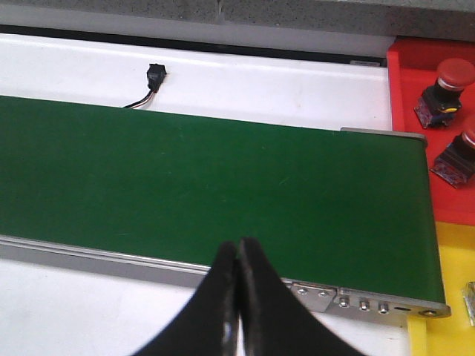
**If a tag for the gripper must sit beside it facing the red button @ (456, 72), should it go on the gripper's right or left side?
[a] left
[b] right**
b

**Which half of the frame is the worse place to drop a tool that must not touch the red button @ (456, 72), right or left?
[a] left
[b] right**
b

